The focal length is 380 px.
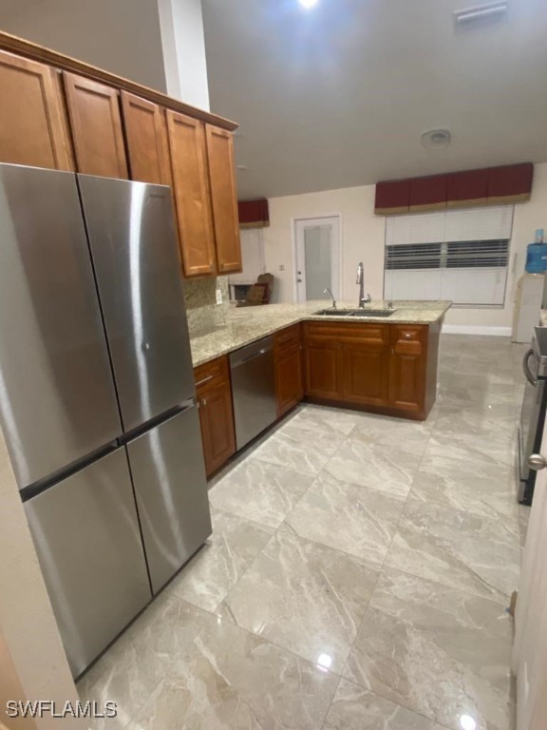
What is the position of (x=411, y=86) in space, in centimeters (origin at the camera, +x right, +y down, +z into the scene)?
(128, -258, 352)

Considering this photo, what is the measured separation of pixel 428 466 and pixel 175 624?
5.87 feet

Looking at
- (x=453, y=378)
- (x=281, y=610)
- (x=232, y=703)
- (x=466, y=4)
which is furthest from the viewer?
(x=453, y=378)

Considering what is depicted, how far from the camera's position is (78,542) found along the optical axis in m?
1.24

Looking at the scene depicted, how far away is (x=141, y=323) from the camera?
4.54 ft

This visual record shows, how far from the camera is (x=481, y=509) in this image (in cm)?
209

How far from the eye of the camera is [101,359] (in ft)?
4.10

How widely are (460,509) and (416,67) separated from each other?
3.53 metres

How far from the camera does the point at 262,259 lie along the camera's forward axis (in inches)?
287

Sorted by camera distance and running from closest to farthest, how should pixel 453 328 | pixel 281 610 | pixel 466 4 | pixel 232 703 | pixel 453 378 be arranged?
pixel 232 703 < pixel 281 610 < pixel 466 4 < pixel 453 378 < pixel 453 328

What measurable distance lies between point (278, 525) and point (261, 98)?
391 centimetres

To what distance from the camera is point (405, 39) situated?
2.91 meters

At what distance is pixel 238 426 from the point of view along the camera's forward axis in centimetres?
265

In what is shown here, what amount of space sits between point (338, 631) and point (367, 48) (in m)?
3.92

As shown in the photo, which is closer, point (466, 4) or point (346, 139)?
point (466, 4)

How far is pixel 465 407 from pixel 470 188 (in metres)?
3.51

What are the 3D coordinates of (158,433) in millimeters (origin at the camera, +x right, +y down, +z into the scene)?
(-467, 279, 1537)

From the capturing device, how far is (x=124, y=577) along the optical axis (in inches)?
56.5

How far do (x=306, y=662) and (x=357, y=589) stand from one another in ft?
1.25

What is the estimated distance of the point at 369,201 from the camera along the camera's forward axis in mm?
6051

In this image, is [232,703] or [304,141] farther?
[304,141]

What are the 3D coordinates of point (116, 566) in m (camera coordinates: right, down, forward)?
(-0.58, 0.74, 1.39)

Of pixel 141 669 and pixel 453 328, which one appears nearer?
pixel 141 669
